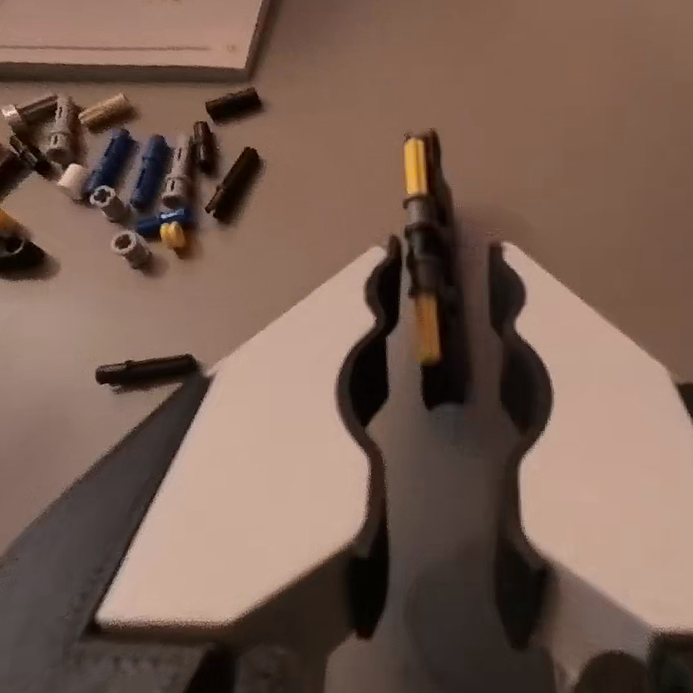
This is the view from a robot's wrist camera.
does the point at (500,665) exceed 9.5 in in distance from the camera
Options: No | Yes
No
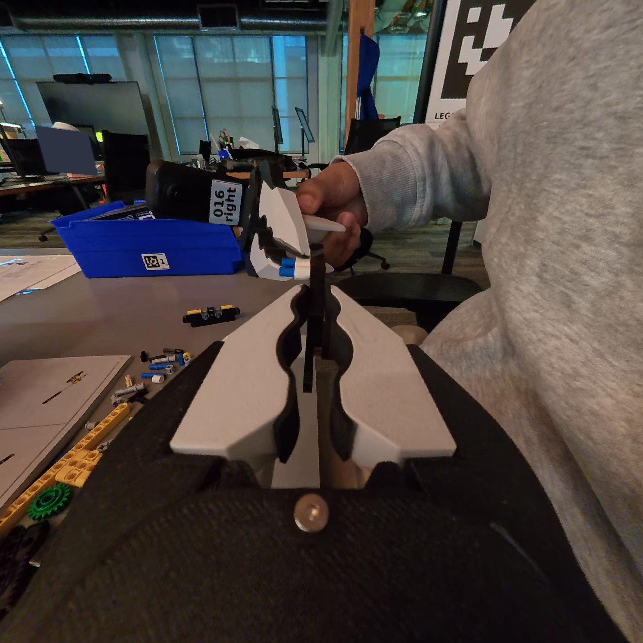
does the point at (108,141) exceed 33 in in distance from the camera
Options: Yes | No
Yes
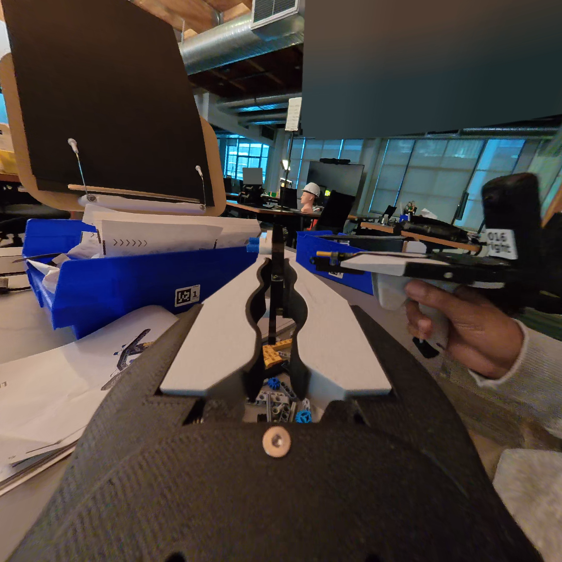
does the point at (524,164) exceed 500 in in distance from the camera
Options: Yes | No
No
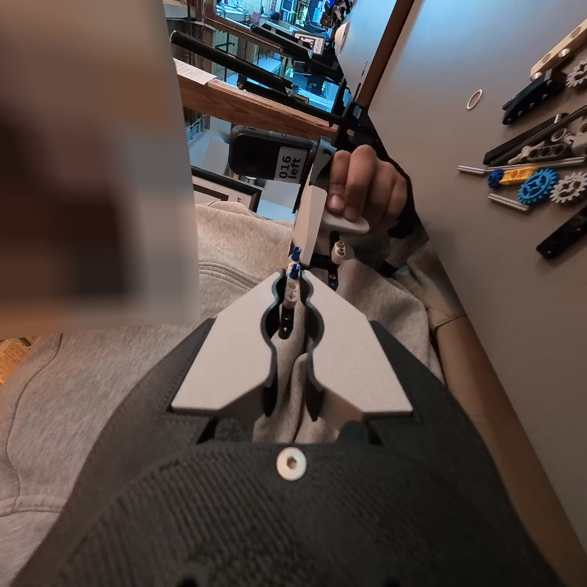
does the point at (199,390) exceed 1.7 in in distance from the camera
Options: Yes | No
Yes
